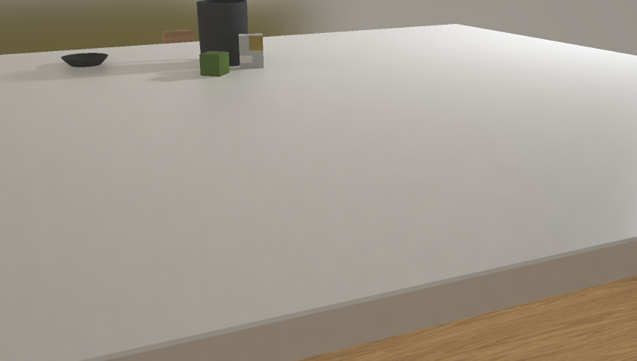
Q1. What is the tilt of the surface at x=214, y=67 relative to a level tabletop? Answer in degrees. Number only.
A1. 90

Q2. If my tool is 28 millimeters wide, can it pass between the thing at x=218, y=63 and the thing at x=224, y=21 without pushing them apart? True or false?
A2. true

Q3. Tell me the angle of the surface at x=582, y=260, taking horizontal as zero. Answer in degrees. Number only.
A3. 90

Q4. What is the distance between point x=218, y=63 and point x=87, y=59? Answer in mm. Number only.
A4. 273

